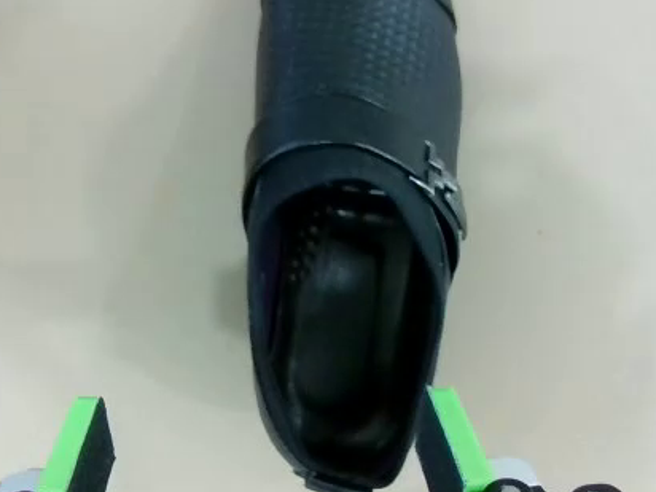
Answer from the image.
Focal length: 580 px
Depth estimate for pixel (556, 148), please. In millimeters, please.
269
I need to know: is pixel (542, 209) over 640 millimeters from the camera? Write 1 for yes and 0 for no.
0
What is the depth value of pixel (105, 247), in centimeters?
27.9
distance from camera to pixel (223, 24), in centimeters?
26.4
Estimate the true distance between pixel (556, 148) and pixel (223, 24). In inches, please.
6.8
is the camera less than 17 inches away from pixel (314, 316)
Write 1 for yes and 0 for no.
1
